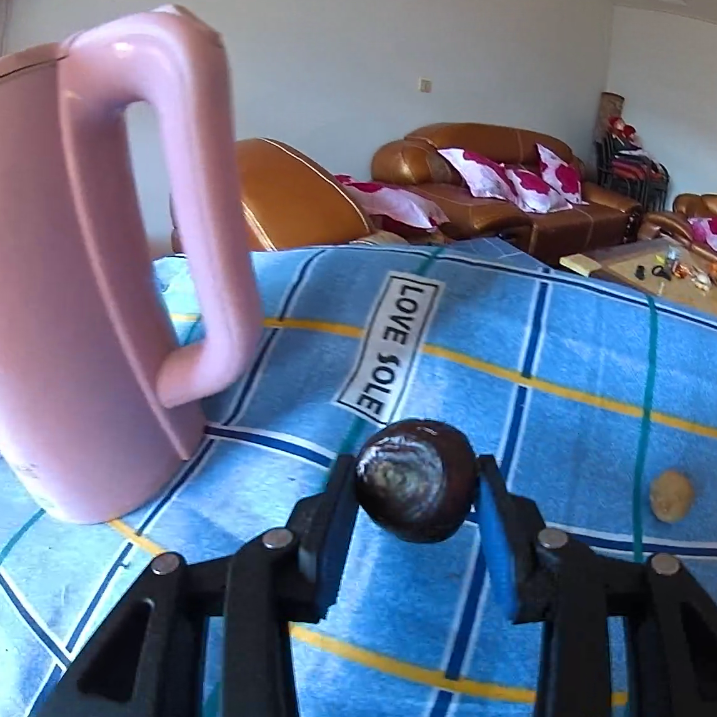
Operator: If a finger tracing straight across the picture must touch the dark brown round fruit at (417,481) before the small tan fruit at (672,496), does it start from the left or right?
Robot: left
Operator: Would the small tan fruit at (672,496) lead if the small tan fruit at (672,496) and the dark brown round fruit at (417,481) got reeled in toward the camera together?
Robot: no
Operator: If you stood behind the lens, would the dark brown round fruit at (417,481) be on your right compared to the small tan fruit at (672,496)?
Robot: no
